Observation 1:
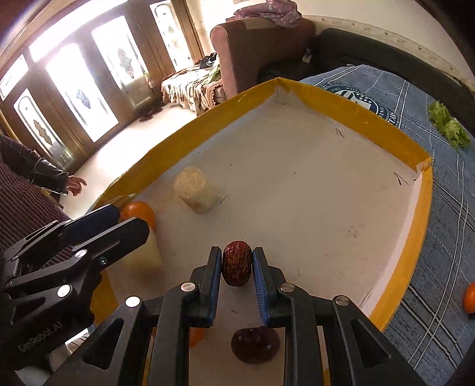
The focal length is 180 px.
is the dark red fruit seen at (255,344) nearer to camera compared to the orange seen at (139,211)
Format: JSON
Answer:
{"estimate": true}
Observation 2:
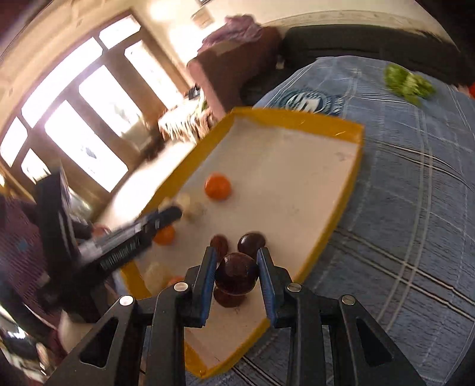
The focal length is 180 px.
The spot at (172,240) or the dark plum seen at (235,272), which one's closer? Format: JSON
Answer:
{"estimate": "dark plum seen at (235,272)"}
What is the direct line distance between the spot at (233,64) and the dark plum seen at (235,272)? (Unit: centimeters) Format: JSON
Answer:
{"estimate_cm": 138.8}
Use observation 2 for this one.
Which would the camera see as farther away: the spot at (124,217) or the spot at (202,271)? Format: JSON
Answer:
{"estimate": "spot at (124,217)"}
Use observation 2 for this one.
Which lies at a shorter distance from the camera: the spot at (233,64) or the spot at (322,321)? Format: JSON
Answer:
{"estimate": "spot at (322,321)"}
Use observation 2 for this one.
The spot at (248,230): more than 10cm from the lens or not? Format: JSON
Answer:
{"estimate": true}
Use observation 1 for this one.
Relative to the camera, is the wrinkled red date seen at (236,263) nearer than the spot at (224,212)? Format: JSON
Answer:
{"estimate": true}
